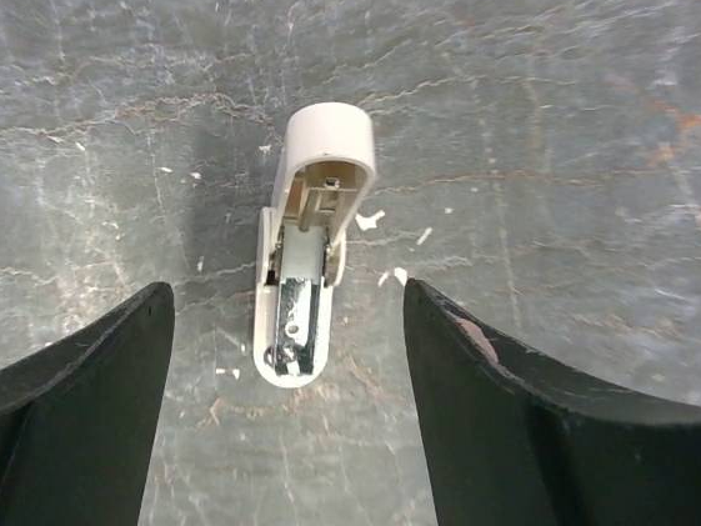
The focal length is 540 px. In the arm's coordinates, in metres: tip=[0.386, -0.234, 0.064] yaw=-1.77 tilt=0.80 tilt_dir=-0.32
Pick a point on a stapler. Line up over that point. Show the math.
Stapler: pixel (305, 239)
Spot straight below the gripper: (274, 273)
Offset right in the image: about 0.010 m
Offset up in the image: about 0.012 m
Image right, in the arm's axes = (cos(yaw), sin(yaw)) = (cos(-1.77), sin(-1.77)) = (-0.198, -0.980)
Image up, in the arm's axes = (-sin(yaw), cos(yaw)) = (0.980, -0.198)
Move = offset right * image right + offset up * image up = 0.010 * (-0.198, -0.980) + 0.012 * (0.980, -0.198) = (0.010, -0.012) m
New position = tip + move = (0.386, -0.234) + (0.010, -0.012) = (0.396, -0.246) m
Length of the move = sqrt(0.010^2 + (-0.012)^2) = 0.016 m
Lined up already (within 0.02 m)? 0.016 < 0.02, so yes
